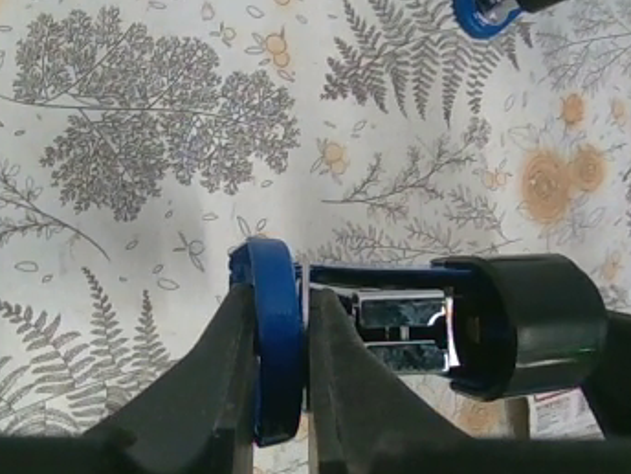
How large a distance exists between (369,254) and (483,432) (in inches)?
5.03

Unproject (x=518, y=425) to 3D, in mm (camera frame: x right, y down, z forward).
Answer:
(117, 109, 419)

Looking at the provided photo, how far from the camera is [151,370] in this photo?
309 mm

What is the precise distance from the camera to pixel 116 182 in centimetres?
30.1

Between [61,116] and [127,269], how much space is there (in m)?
0.069

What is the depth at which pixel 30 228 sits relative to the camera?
283 mm

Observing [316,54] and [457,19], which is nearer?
[316,54]

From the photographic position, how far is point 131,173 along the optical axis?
0.304 meters

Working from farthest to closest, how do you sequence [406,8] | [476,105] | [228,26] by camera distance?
1. [476,105]
2. [406,8]
3. [228,26]

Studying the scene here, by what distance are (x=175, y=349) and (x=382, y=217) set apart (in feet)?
0.418

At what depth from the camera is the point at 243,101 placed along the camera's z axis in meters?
0.331

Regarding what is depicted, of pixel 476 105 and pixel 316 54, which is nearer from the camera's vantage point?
pixel 316 54

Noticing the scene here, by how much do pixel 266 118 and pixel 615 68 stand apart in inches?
10.40

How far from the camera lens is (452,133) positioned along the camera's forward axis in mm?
397

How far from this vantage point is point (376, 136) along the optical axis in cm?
37.1

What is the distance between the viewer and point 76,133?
11.50 inches

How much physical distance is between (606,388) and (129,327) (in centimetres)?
18.7

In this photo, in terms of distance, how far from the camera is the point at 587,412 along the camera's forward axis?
42.9 cm

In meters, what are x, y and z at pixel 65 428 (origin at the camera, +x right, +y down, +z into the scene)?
(-0.102, 0.078, 0.290)

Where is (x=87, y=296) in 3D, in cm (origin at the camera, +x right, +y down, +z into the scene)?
(-9.5, 2.5, 29.5)

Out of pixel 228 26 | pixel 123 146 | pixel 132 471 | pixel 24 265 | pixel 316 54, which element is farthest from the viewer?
pixel 316 54

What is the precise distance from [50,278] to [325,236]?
0.433 ft

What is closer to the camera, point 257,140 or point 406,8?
point 257,140
